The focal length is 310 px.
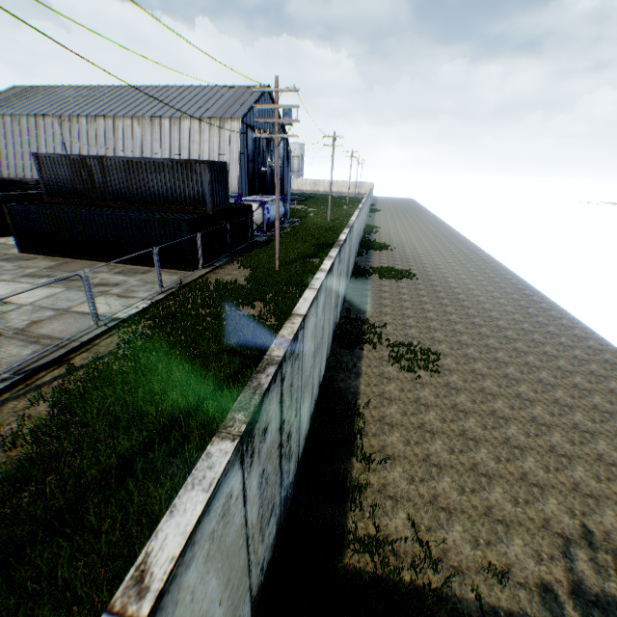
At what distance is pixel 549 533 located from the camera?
5.64 metres

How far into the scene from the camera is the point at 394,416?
8.19m

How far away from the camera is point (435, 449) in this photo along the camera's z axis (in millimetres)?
7266

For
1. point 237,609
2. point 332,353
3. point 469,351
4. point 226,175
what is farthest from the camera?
point 226,175

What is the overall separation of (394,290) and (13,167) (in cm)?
6219

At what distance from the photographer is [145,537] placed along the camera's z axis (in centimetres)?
504

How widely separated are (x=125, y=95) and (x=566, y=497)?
6561 centimetres

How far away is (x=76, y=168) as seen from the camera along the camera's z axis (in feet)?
64.7

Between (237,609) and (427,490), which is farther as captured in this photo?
(427,490)

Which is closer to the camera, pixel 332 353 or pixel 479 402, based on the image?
pixel 479 402

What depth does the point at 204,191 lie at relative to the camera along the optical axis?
18578mm

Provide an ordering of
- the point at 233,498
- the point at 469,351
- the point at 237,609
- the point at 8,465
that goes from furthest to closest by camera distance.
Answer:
the point at 469,351 → the point at 8,465 → the point at 237,609 → the point at 233,498

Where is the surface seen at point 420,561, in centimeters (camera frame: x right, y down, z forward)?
(180, 407, 496)

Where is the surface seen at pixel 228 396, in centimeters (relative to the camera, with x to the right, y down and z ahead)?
(-207, 227, 794)

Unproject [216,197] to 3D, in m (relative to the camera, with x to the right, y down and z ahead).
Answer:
(-5.77, -6.98, 19.34)

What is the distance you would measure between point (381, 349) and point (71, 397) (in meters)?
9.47

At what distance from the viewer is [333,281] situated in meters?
8.43

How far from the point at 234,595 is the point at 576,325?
16955 mm

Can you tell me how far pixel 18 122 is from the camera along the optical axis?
45875 mm

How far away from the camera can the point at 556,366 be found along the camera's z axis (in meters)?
10.7

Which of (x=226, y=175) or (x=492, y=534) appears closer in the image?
(x=492, y=534)

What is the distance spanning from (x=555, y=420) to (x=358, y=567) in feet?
22.4

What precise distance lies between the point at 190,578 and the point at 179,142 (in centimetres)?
4939
